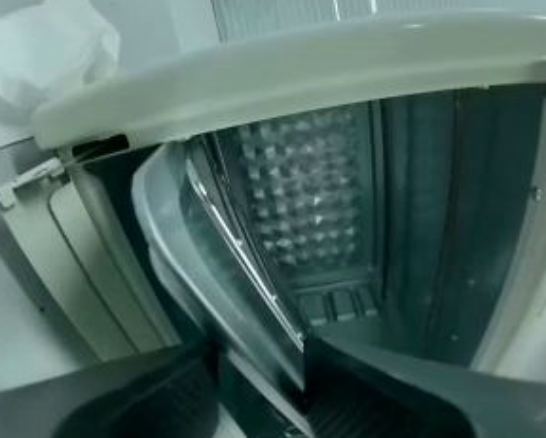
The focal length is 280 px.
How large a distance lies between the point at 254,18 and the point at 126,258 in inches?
32.65

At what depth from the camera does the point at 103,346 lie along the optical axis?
0.366 ft

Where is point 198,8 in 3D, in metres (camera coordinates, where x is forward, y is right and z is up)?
(0.492, -0.152, 0.438)

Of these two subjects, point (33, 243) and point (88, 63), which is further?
point (88, 63)

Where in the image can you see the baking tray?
(209, 247)

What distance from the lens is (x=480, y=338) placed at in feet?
0.60

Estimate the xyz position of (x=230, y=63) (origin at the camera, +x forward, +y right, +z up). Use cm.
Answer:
(8.0, -1.3, 4.8)

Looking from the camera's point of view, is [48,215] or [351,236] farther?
[351,236]

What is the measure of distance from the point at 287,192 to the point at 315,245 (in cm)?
9.6

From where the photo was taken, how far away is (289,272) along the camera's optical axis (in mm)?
440

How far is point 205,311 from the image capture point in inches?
3.40

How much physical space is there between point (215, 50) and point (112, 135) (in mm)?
49

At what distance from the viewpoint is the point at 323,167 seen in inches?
13.84

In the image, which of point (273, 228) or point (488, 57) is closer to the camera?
point (488, 57)

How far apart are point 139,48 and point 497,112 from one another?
11.30 inches

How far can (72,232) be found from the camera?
0.329ft

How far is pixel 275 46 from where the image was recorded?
0.08 m

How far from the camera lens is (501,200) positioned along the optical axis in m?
0.15
